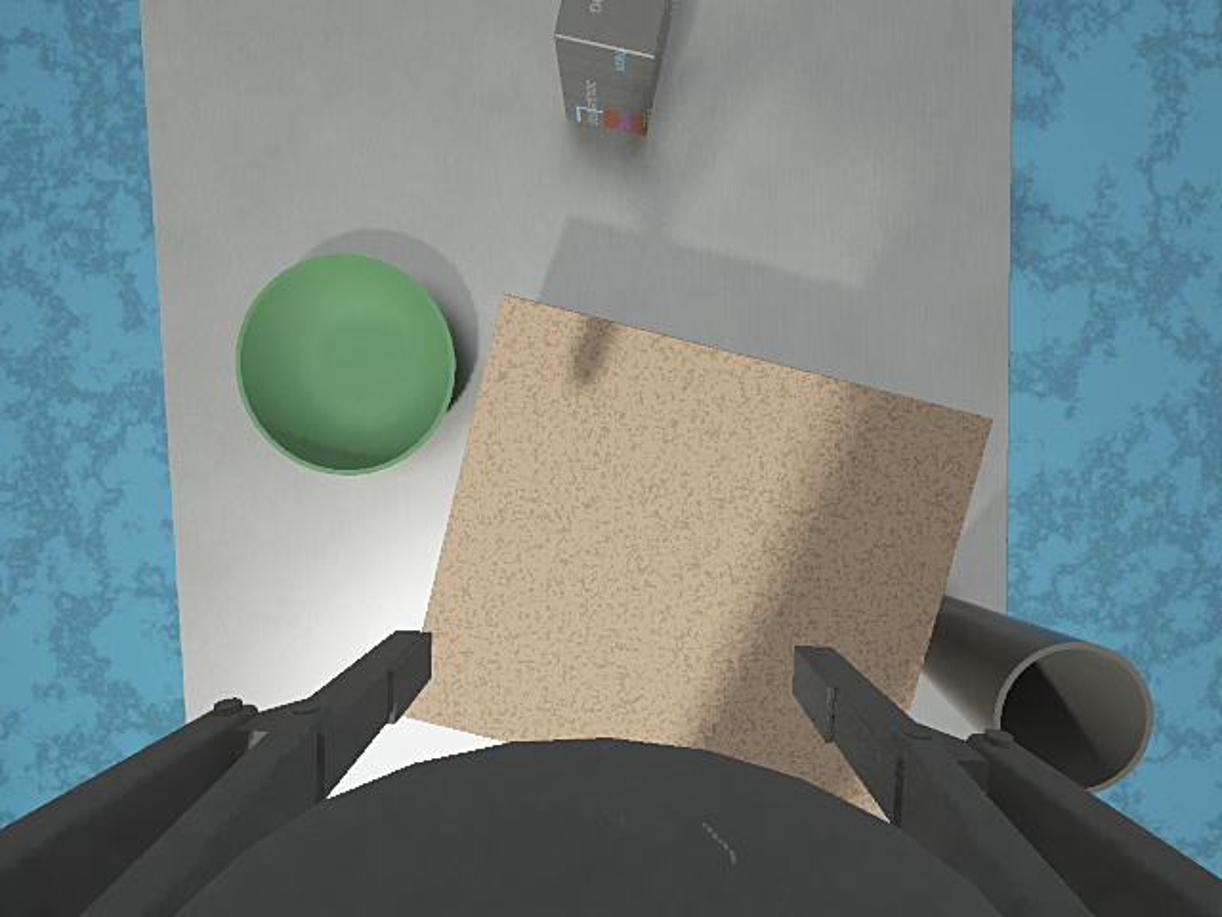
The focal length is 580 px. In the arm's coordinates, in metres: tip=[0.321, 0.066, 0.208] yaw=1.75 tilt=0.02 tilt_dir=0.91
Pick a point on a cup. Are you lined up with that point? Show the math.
Cup: pixel (1049, 700)
Going straight down, the gripper lands at: (612, 563)
Offset right in the picture ≈ 0.228 m
Offset up in the picture ≈ -0.068 m
Picture right, in the arm's axes = (cos(yaw), sin(yaw)) = (cos(1.75), sin(1.75)) = (-0.178, 0.984)
Picture up, in the arm's axes = (-sin(yaw), cos(yaw)) = (-0.984, -0.178)
Move = offset right * picture right + offset up * picture up = 0.228 * (-0.178, 0.984) + (-0.068) * (-0.984, -0.178) = (0.026, 0.236) m
Goal = tip + move = (0.321, 0.066) + (0.026, 0.236) = (0.347, 0.302) m
Length of the move = sqrt(0.026^2 + 0.236^2) = 0.237 m
Lined up (within 0.02 m)? 0.237 >= 0.02, so no
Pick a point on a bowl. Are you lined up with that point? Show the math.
Bowl: pixel (344, 363)
Going straight down, the gripper lands at: (612, 563)
Offset right in the picture ≈ -0.165 m
Offset up in the picture ≈ 0.098 m
Picture right, in the arm's axes = (cos(yaw), sin(yaw)) = (cos(1.75), sin(1.75)) = (-0.178, 0.984)
Picture up, in the arm's axes = (-sin(yaw), cos(yaw)) = (-0.984, -0.178)
Move = offset right * picture right + offset up * picture up = -0.165 * (-0.178, 0.984) + 0.098 * (-0.984, -0.178) = (-0.067, -0.180) m
Goal = tip + move = (0.321, 0.066) + (-0.067, -0.180) = (0.254, -0.114) m
Length of the move = sqrt((-0.067)^2 + (-0.180)^2) = 0.192 m
Lined up (within 0.02 m)? 0.192 >= 0.02, so no
